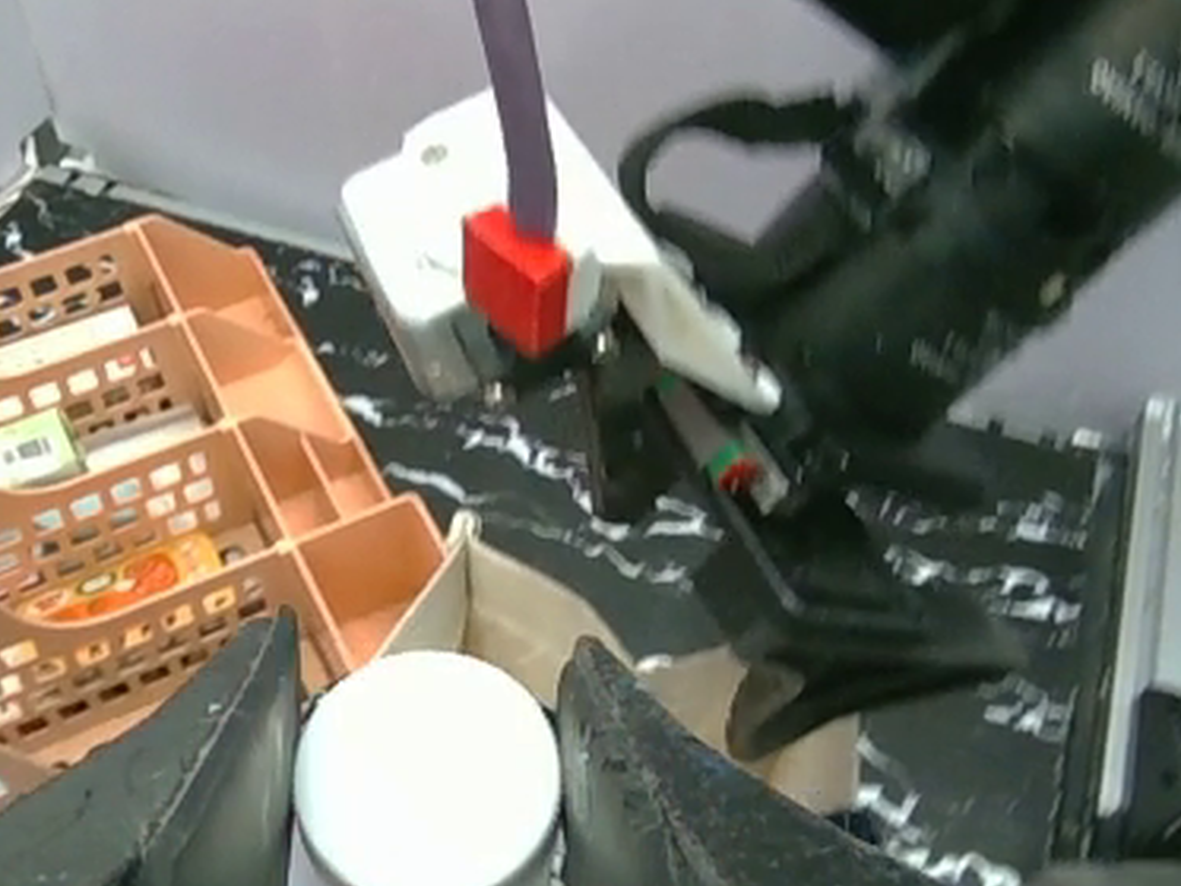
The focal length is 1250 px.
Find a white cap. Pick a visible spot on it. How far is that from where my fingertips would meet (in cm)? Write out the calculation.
Where the fingertips would meet: pixel (427, 657), depth: about 14.9 cm
White cap: pixel (425, 757), depth: about 12.4 cm
Ahead = object depth - fingertip depth = 12.4 - 14.9 = -2.5 cm
Right of the fingertips: about 0.0 cm
Down from the fingertips: about 0.7 cm
Total distance = sqrt(ahead^2 + right^2 + down^2) = sqrt((-2.5)^2 + 0.0^2 + 0.7^2) = 2.6 cm
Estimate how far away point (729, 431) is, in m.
0.238
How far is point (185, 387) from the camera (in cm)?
69.4
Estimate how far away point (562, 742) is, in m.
0.133
